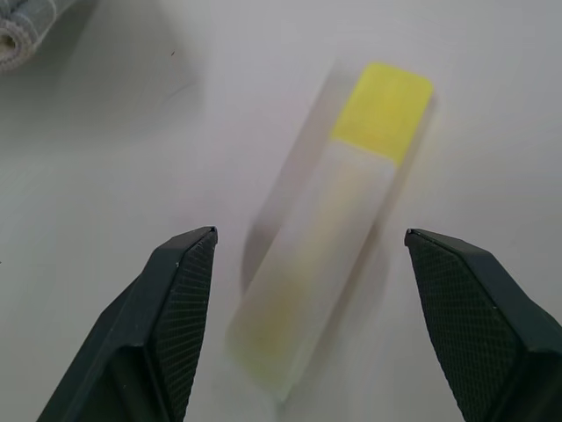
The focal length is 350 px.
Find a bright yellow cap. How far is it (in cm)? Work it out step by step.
Location: (379, 119)
Opposite edges: (351, 96), (417, 124)
Span in pixels = sqrt((417 - 351)**2 + (124 - 96)**2) = 72 px
True span ~ 2.4 cm
Depth = focal length * true span / span in pixels = 350 * 2.4 / 72 = 11.7 cm
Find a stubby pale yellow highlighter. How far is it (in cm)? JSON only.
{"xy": [277, 324], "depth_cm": 9.8}
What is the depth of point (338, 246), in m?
0.10
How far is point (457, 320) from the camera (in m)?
0.07
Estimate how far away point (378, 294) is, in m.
0.11
